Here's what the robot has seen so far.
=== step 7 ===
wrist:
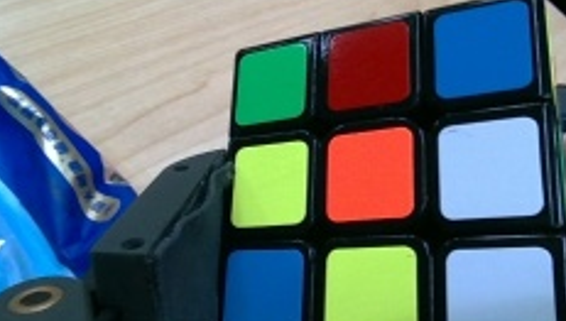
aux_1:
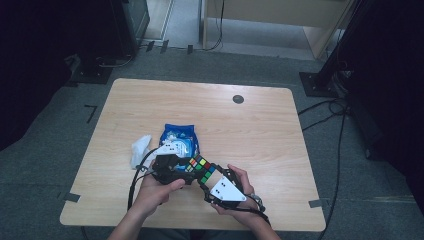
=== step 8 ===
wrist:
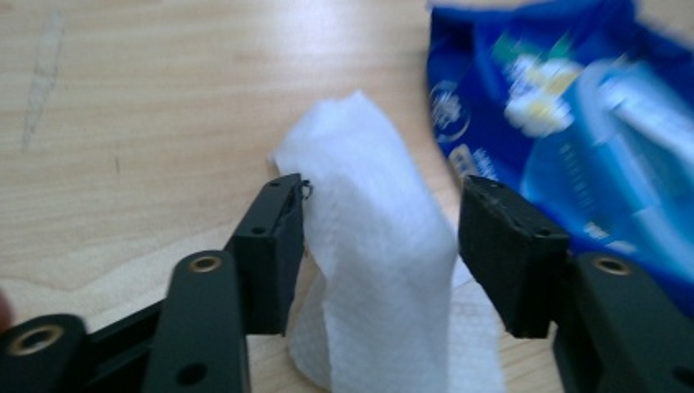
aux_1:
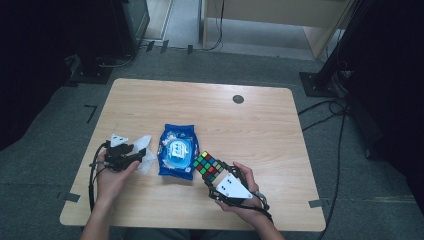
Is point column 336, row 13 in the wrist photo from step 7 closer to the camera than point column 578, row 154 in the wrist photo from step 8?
No
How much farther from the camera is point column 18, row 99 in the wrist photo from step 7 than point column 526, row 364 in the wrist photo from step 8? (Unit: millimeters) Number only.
57
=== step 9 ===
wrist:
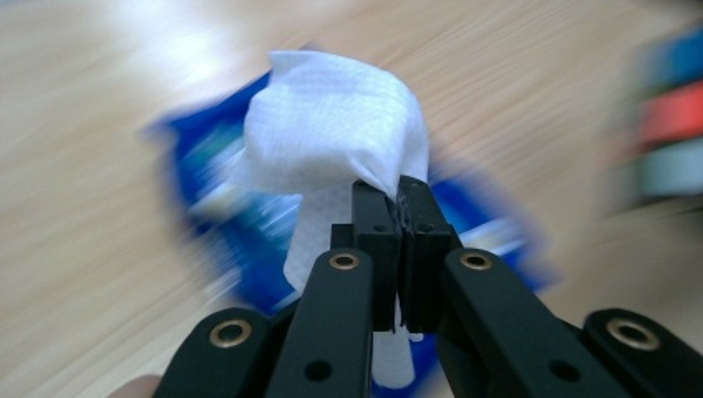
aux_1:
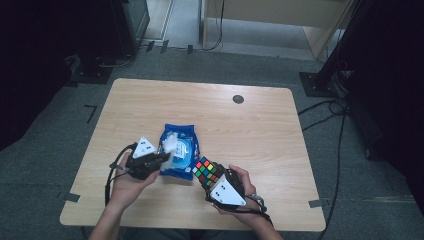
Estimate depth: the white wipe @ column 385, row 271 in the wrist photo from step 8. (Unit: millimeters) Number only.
101
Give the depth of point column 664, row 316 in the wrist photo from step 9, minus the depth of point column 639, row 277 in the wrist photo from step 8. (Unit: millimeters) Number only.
142
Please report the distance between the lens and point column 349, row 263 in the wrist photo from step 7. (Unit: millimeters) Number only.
91
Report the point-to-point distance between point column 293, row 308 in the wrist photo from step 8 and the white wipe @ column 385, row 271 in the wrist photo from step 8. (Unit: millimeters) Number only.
35
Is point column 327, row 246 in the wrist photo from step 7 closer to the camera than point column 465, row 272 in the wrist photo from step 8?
Yes
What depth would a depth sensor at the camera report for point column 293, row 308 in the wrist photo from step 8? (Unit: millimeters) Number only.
115
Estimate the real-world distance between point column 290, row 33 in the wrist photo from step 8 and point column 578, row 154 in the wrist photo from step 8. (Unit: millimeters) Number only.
157
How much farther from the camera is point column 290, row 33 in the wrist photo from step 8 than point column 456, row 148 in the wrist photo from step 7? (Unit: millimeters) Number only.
111
